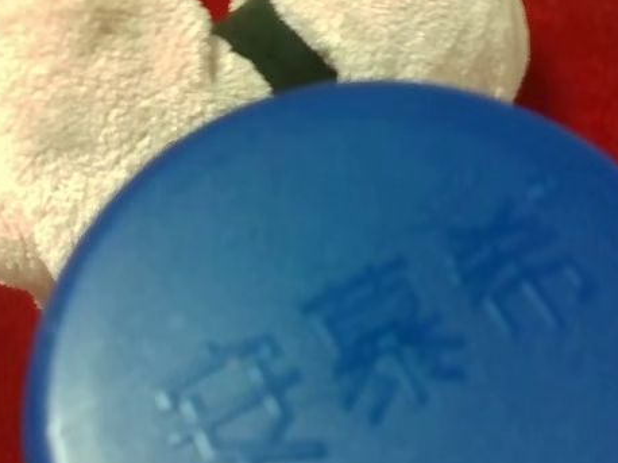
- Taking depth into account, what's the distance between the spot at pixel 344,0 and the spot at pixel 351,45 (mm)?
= 12
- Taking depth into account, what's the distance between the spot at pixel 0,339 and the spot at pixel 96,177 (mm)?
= 95
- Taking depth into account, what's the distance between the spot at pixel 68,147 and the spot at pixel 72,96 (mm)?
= 12
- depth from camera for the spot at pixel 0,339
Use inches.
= 10.5
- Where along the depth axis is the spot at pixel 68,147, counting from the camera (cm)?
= 19.7
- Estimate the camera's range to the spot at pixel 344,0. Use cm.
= 22.4
